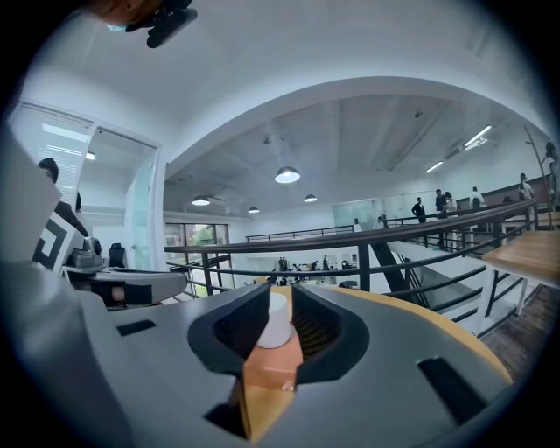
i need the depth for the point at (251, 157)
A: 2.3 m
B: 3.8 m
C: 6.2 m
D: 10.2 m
B
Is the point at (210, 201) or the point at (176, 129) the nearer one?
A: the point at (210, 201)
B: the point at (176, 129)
B
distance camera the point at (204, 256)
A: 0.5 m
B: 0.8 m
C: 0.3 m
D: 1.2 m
D
